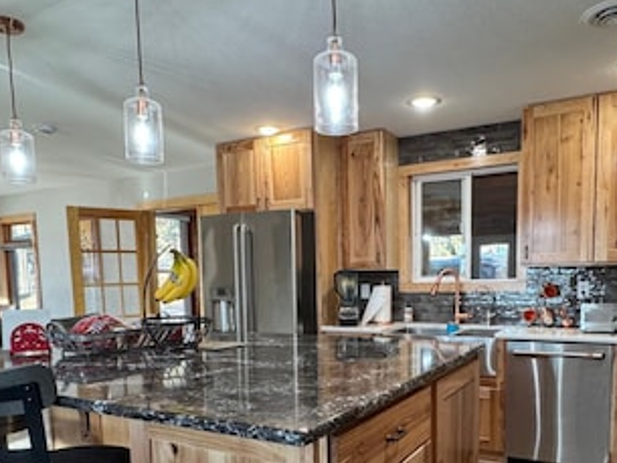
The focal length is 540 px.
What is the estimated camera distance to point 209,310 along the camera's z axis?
4.23 metres

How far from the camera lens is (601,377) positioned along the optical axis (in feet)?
9.23

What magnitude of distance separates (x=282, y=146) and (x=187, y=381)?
9.17 feet

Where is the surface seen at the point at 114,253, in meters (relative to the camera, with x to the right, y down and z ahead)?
(-2.15, 0.31, 6.27)

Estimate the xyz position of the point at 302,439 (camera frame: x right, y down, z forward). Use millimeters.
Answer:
(-10, 395, 959)

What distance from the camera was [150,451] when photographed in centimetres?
124

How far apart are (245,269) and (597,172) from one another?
2412 mm

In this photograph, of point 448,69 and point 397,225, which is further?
point 397,225

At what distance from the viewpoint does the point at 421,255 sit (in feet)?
13.6

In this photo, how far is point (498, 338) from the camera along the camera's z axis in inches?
123

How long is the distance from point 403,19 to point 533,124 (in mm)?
1465

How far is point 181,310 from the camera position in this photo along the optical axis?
20.1ft

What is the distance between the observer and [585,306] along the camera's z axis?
10.7ft

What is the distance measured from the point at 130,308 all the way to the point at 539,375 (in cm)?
490

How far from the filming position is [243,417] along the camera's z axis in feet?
3.53

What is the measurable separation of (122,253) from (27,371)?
210 inches

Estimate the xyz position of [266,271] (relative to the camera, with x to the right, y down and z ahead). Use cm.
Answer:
(-29, 32, 393)

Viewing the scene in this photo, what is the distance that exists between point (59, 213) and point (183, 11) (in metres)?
5.00

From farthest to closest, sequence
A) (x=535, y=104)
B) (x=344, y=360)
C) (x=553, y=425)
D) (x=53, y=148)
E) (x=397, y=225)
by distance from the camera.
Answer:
1. (x=53, y=148)
2. (x=397, y=225)
3. (x=535, y=104)
4. (x=553, y=425)
5. (x=344, y=360)

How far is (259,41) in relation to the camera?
8.77 ft

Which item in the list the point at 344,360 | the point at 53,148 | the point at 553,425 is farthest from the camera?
the point at 53,148

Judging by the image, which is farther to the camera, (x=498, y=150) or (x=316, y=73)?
(x=498, y=150)

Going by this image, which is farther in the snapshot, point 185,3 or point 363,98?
point 363,98
